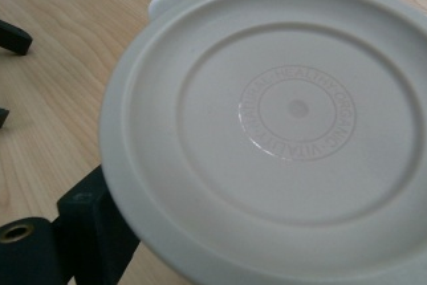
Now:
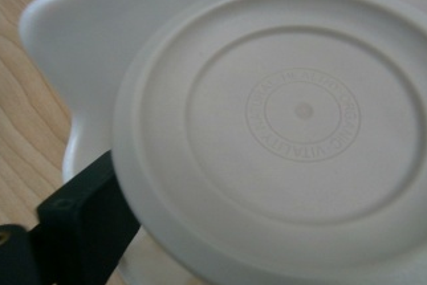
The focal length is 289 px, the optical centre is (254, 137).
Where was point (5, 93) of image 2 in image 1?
[87, 58]
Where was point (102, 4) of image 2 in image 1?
[181, 1]
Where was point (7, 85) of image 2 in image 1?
[88, 54]
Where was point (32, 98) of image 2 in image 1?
[105, 62]
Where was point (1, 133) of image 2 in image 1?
[87, 80]
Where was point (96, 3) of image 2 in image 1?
[178, 0]
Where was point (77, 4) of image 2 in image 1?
[172, 0]
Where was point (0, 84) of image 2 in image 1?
[84, 53]
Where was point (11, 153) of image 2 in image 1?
[94, 91]
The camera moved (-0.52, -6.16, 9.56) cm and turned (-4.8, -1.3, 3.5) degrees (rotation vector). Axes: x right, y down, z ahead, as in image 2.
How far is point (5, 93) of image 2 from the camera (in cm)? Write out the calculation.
Match in image 1: (87, 58)
Lens distortion: small
Corrected for the turn = (87, 58) rotated by (4.8, 1.3, -3.5) degrees = (86, 43)
Shift in x = 86 - 5 = 81 px
Pixels from centre = 86 - 254 = -168 px
Depth = (focal length * move right - pixels from centre * move ahead) / shift = (289 * (-0.52) - (-168) * 9.56) / 81 = (-150.28 - (-1606.08)) / 81 = 1455.8 / 81 = 18.0 cm
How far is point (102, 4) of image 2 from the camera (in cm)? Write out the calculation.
Match in image 1: (181, 1)
Lens distortion: small
Corrected for the turn = (181, 1) rotated by (4.8, 1.3, -3.5) degrees = (176, -24)
Shift in x = 176 - 102 = 74 px
Pixels from centre = 176 - 254 = -78 px
Depth = (focal length * move right - pixels from centre * move ahead) / shift = (289 * (-0.52) - (-78) * 9.56) / 74 = (-150.28 - (-745.68)) / 74 = 595.4 / 74 = 8.0 cm
